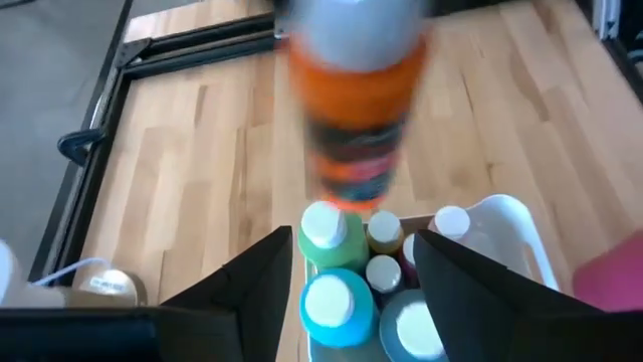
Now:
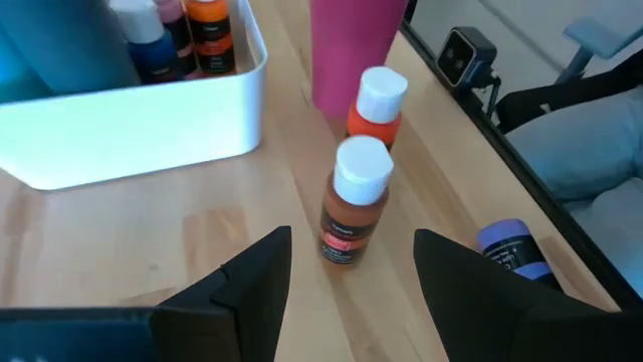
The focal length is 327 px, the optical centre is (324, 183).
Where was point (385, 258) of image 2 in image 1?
out of view
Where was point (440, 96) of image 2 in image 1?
out of view
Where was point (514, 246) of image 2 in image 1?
out of view
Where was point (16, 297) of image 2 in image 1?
out of view
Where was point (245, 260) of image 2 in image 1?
on the gripper
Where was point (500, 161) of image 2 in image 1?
out of view
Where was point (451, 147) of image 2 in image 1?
out of view
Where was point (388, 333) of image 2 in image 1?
out of view
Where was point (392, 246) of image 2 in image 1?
out of view
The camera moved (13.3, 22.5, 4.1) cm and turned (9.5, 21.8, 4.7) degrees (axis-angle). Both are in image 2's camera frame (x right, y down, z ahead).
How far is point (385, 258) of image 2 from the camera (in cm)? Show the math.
In image 1: out of view, so can't triangulate
Depth: about 22.6 cm
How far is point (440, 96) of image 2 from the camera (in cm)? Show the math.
In image 1: out of view, so can't triangulate
Depth: about 33.5 cm
